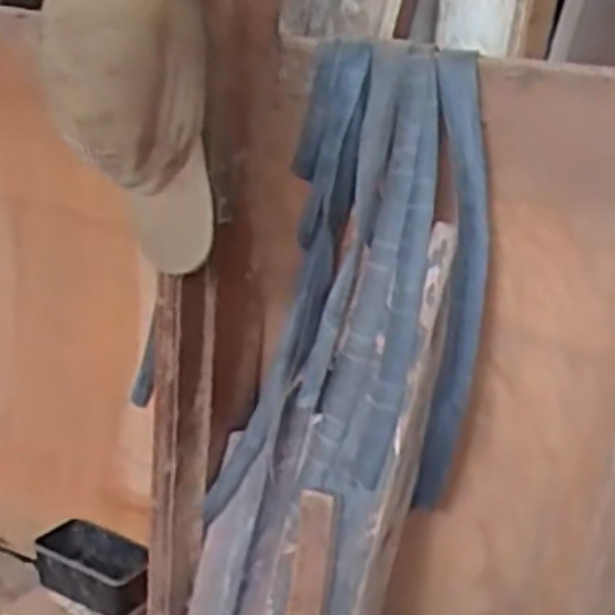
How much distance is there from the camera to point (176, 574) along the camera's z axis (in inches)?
35.66

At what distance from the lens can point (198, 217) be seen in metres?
0.70

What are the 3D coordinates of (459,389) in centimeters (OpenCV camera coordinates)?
(13.3, 7.2, 79.2)

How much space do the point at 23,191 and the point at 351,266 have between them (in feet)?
1.36

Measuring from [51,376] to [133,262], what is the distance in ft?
0.73

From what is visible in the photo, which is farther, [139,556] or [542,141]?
[139,556]

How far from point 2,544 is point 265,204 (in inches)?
25.40

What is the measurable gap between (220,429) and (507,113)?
0.40 m

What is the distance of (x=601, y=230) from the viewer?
0.73 meters

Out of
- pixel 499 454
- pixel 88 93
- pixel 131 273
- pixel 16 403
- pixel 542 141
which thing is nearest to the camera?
pixel 88 93

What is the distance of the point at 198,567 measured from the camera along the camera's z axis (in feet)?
2.96

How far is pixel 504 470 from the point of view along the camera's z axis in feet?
2.64

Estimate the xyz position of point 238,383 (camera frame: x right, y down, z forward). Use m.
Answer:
(-0.067, 0.074, 0.885)

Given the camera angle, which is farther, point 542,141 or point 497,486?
point 497,486

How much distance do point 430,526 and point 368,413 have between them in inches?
6.50

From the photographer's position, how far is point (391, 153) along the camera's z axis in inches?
31.02

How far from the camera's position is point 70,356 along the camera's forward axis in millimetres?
1082

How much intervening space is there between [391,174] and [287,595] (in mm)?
385

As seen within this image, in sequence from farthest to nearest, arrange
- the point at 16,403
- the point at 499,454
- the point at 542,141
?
the point at 16,403 > the point at 499,454 > the point at 542,141

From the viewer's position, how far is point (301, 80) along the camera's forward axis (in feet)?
2.66

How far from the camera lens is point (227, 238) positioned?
81.3cm

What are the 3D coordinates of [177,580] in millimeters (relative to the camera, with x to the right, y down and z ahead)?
(-132, 277, 911)

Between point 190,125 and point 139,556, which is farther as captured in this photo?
point 139,556
